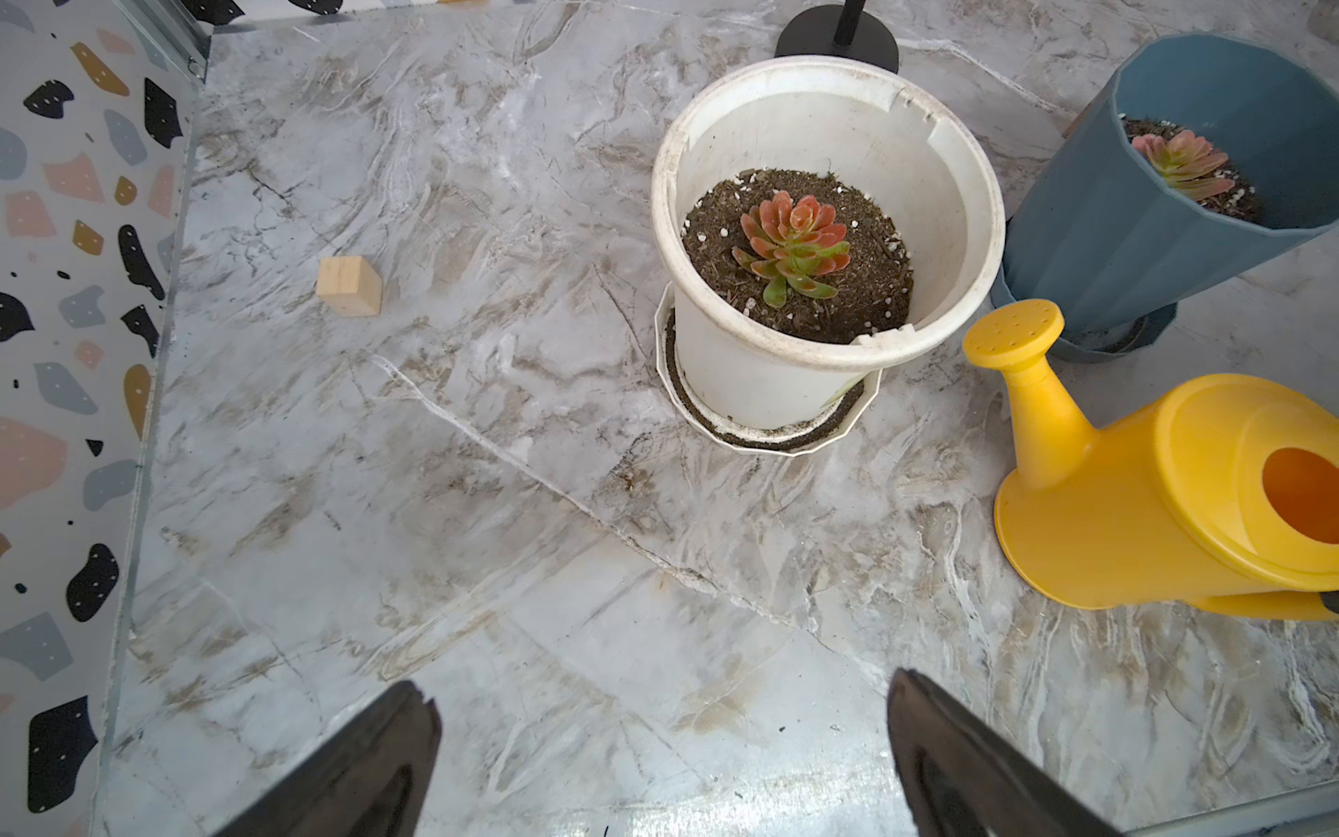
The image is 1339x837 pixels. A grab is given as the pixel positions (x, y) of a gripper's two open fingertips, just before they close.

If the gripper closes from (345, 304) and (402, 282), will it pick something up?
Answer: No

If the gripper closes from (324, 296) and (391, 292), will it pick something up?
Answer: Yes

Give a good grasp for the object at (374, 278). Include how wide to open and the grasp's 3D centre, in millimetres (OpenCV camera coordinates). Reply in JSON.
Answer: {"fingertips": [[338, 324], [387, 271]], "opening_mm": 51, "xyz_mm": [-225, -98, 352]}

